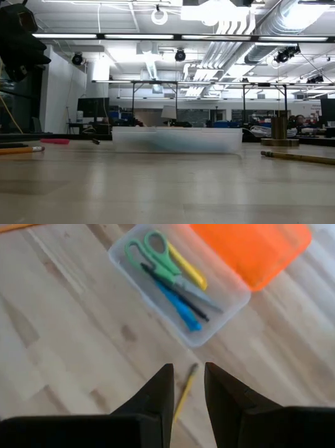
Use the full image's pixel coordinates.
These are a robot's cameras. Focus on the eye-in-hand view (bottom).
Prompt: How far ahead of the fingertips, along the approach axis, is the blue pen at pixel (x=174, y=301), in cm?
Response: Approx. 23.9 centimeters.

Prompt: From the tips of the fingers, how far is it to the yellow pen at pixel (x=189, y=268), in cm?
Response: Approx. 26.8 centimeters.

